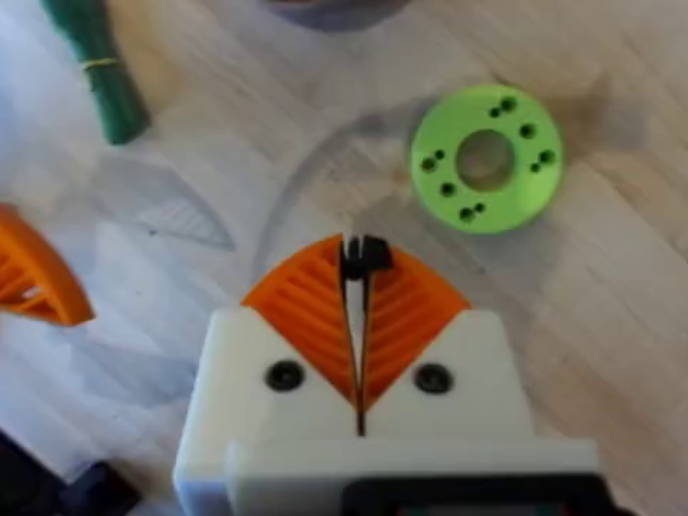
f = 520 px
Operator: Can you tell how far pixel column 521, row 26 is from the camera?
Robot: 0.328 m.
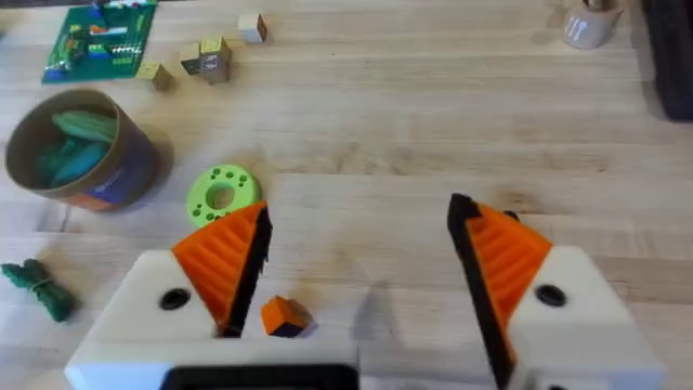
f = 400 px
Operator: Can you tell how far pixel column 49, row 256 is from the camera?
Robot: 0.515 m.
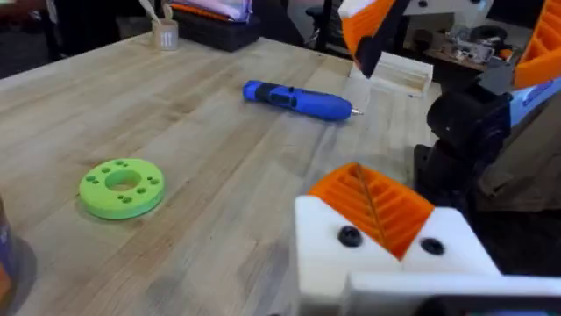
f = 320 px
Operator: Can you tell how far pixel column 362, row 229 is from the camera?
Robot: 0.120 m.
